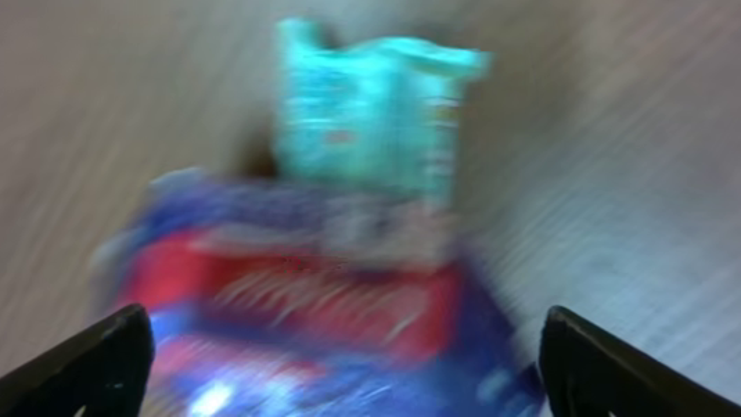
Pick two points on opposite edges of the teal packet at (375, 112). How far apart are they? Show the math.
Real size ~ 7.9 cm
Edge pixels: (284, 95), (456, 128)
Size in pixels = sqrt((456 - 284)**2 + (128 - 95)**2) = 175 px
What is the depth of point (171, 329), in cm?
14.8
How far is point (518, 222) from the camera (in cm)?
20.7
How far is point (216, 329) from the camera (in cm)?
14.8
